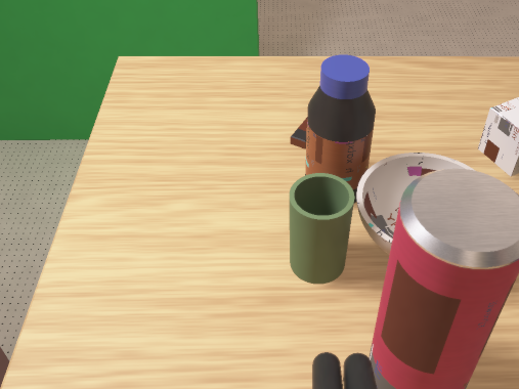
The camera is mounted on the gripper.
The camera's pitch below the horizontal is 45 degrees.
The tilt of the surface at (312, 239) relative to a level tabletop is 89 degrees.
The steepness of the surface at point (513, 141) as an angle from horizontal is 90 degrees.
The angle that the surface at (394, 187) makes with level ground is 56 degrees.
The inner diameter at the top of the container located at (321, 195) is 3 centimeters.
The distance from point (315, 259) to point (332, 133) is 8 centimeters.
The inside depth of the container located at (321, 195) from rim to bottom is 5 centimeters.
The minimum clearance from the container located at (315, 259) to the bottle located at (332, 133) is 3 centimeters.
